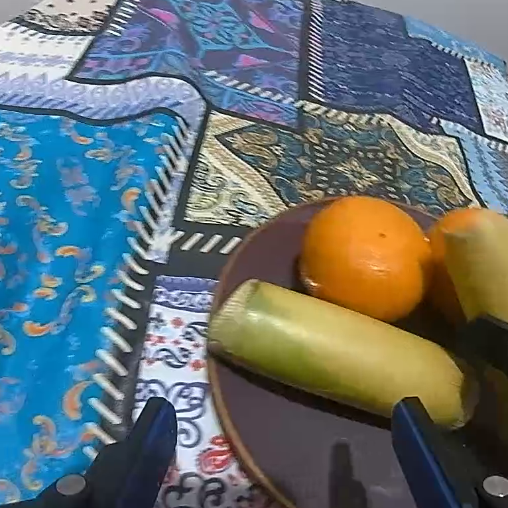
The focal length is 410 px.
Is the long yellow-green fruit at pixel (342, 355) too wide to fit in the gripper, which opens to 0.08 meters? (yes/no)
No
To get the long yellow-green fruit at pixel (342, 355) onto the dark round plate at pixel (323, 459), is the required image direction down or up?
Down
Which lateral direction should the long yellow-green fruit at pixel (342, 355) be displaced in so that it is horizontally centred in the frame, the camera remaining stationary?
Left
